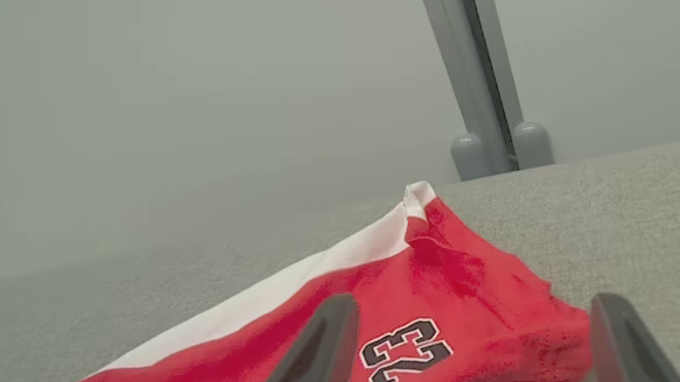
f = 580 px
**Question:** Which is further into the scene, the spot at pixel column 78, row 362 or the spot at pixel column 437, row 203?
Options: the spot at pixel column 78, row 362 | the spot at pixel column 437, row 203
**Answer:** the spot at pixel column 78, row 362

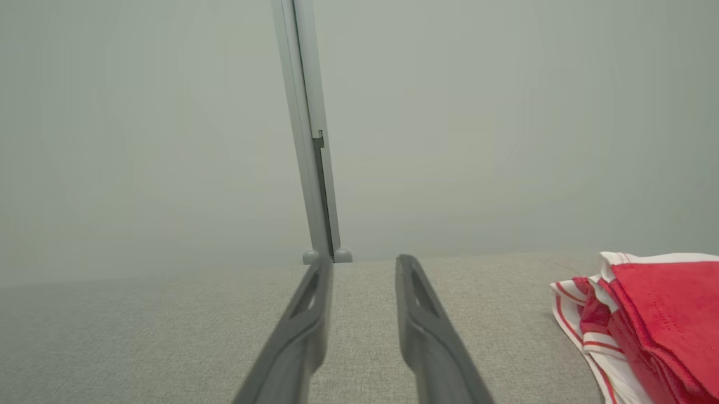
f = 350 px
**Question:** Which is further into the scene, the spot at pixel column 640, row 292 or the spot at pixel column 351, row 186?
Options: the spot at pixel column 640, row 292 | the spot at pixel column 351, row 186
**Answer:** the spot at pixel column 351, row 186

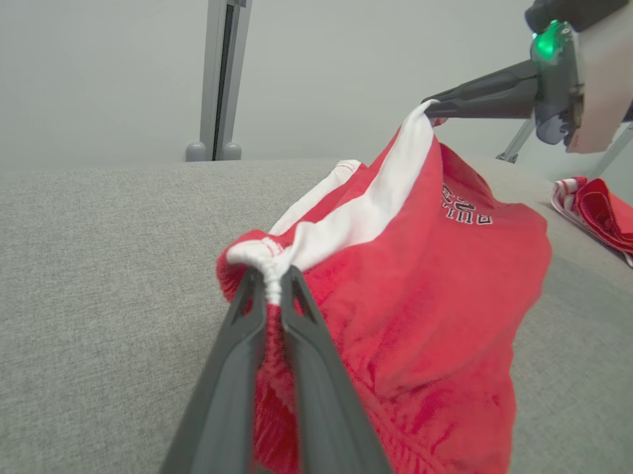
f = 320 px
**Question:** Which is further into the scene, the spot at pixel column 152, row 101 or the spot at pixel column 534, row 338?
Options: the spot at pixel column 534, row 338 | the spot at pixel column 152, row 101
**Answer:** the spot at pixel column 152, row 101

